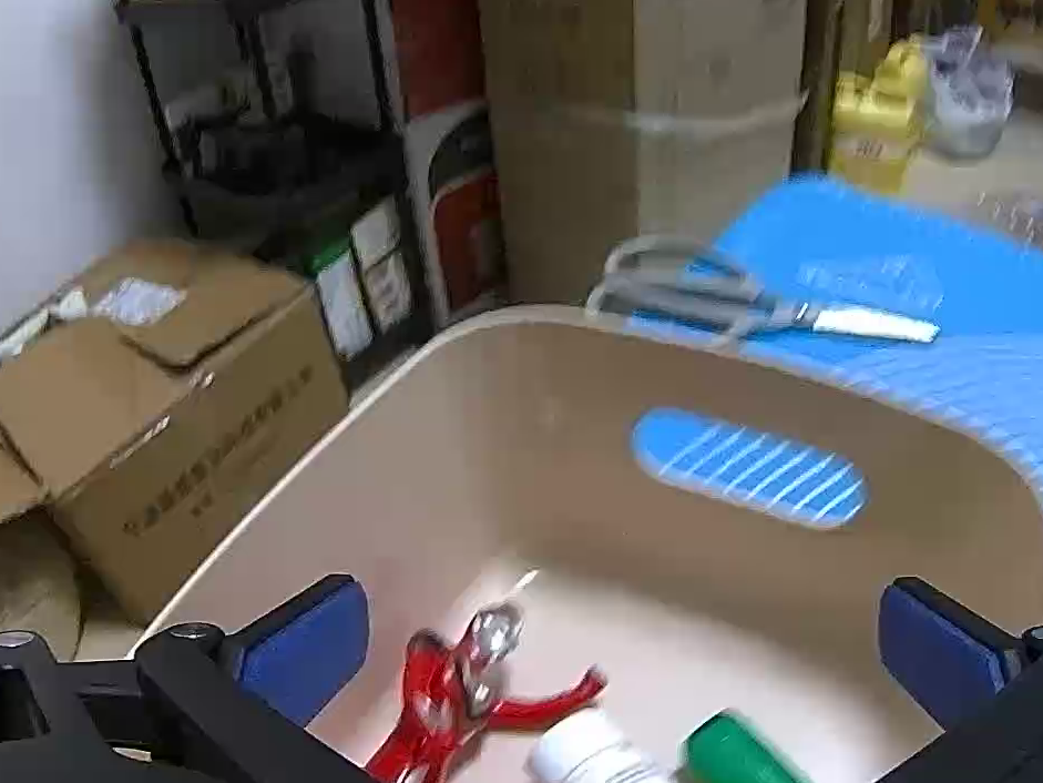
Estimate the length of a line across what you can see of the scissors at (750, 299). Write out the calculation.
Actual size ≈ 19.7 cm
Opposite edges: (603, 269), (933, 338)
Apparent size = sqrt((933 - 603)^2 + (338 - 269)^2) = 337 px
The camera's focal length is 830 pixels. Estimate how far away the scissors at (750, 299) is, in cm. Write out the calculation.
Distance = focal length * actual size / apparent size = 830 * 19.7 / 337 = 48.5 cm
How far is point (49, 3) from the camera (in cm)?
78.2
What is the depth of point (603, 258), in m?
1.06
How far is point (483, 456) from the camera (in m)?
0.30
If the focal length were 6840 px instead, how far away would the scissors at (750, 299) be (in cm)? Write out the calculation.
Distance = focal length * actual size / apparent size = 6840 * 19.7 / 337 = 399.8 cm
